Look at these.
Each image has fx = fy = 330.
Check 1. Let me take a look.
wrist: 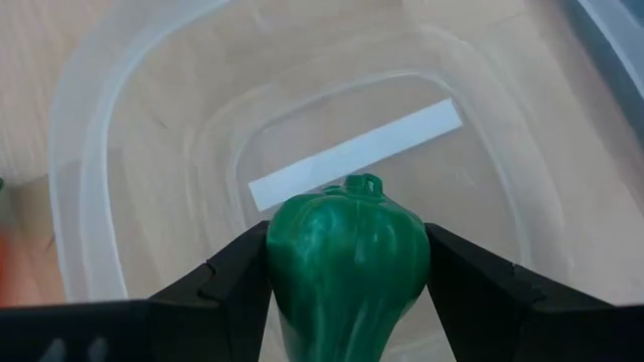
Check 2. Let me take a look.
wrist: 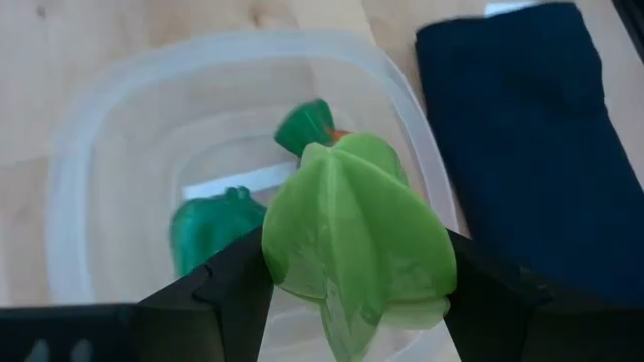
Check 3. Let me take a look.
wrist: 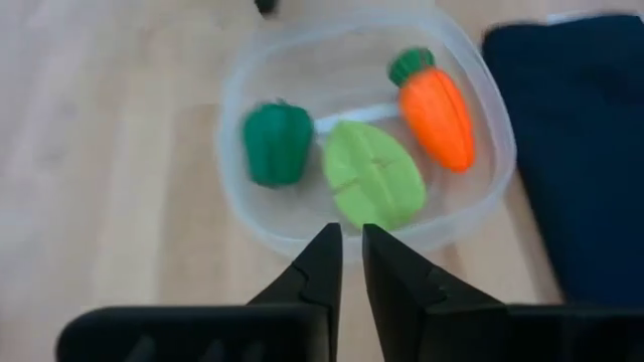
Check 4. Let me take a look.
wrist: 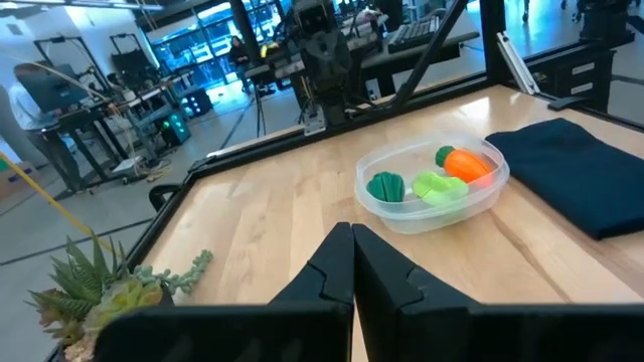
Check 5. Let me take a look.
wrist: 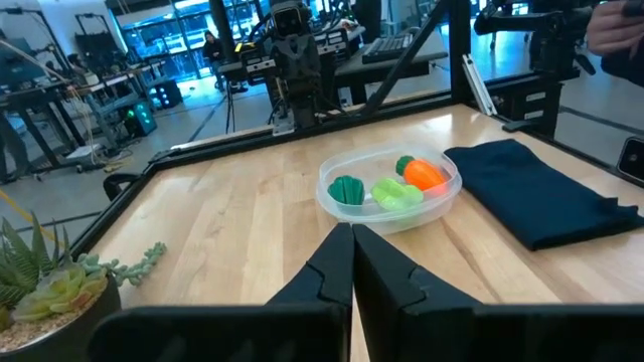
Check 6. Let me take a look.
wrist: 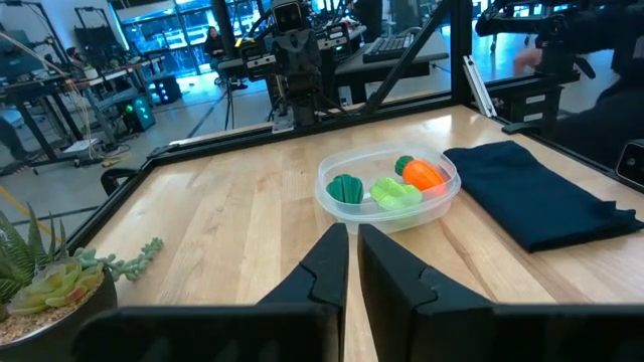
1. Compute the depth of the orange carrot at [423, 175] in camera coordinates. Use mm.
413 millimeters
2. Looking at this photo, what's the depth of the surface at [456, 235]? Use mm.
359 millimeters
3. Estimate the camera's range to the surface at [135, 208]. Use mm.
571 millimeters
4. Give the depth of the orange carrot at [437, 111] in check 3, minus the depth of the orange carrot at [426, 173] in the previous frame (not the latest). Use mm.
-216 millimeters
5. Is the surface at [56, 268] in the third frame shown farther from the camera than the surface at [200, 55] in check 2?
yes
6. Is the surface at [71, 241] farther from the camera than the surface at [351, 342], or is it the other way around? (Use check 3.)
the surface at [71, 241]
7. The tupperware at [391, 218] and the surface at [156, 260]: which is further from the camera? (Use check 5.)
the surface at [156, 260]
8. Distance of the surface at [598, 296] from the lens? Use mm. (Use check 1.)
119 millimeters
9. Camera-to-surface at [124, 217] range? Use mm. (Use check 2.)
180 millimeters
